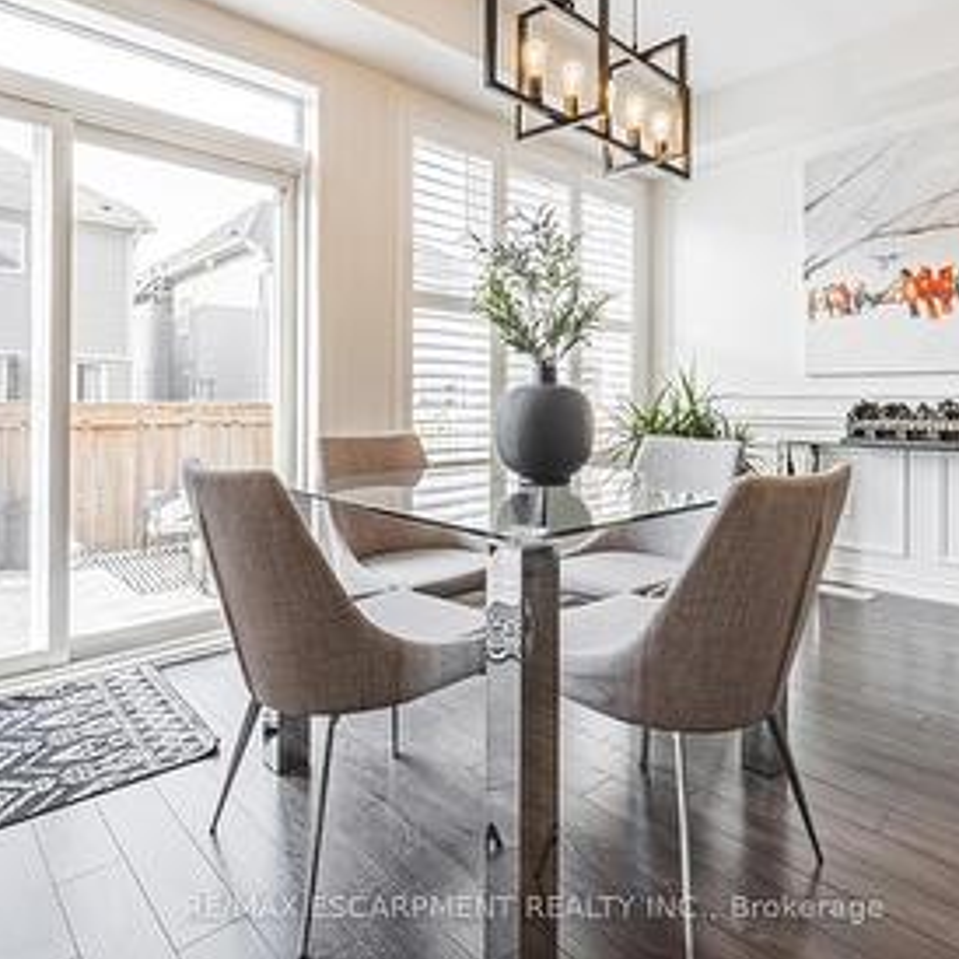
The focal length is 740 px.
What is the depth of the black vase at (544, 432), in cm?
199.1
